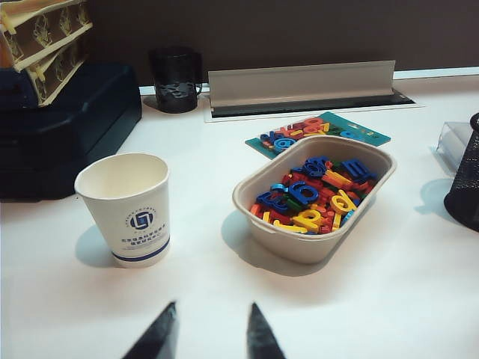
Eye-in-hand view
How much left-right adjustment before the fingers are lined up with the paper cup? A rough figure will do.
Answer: Laterally, the paper cup lies away from the gripper tips by 11 cm left.
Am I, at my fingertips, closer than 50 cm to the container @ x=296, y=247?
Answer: yes
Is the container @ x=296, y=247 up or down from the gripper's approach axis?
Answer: To aim directly at the container @ x=296, y=247, the end effector must shift, in its own frame, down.
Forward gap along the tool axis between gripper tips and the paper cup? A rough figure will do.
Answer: Only counting the approach direction, the paper cup is forward of the fingertip plane by 21 cm.
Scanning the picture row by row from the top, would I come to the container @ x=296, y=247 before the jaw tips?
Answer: Yes.
